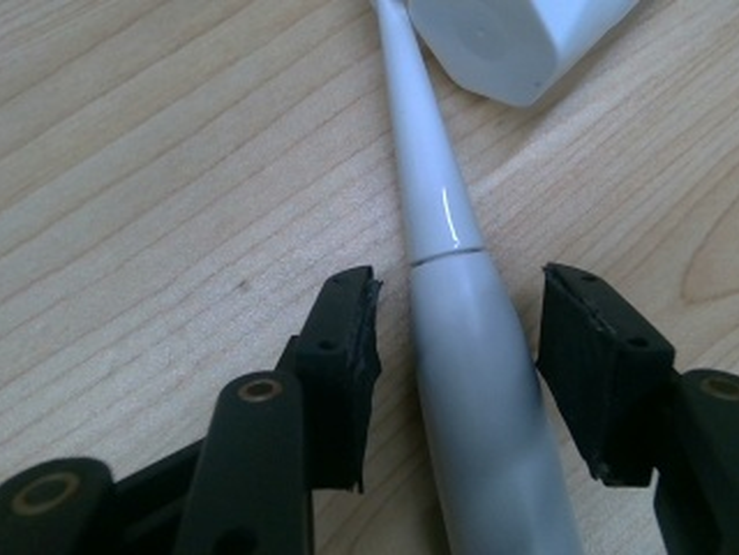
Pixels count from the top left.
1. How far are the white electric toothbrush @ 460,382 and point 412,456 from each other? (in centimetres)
From the white electric toothbrush @ 460,382 to point 412,456 it is 2.6 cm.
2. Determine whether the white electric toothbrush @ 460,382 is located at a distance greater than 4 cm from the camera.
Yep.
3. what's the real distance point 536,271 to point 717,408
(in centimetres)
Between point 536,271 and point 717,408, the distance is 5.7 cm.
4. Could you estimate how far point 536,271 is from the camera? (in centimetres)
Point 536,271 has a depth from the camera of 11.3 cm.
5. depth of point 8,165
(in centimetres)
Point 8,165 has a depth from the camera of 11.8 cm.
